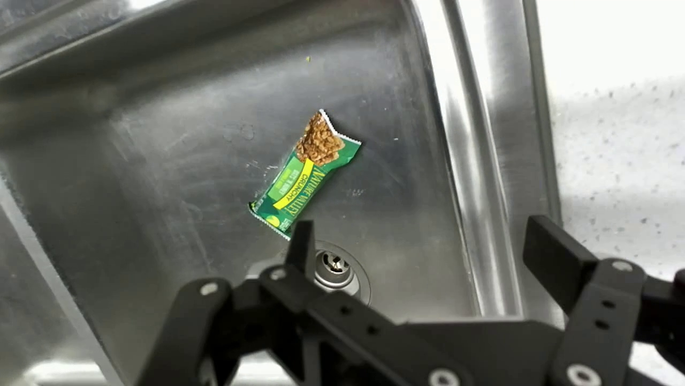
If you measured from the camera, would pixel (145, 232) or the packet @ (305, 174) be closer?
packet @ (305, 174)
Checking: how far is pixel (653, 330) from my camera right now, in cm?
10.8
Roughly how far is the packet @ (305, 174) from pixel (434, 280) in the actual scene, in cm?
17.2
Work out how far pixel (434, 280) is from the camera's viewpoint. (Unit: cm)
40.1
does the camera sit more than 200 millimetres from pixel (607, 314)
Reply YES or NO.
NO
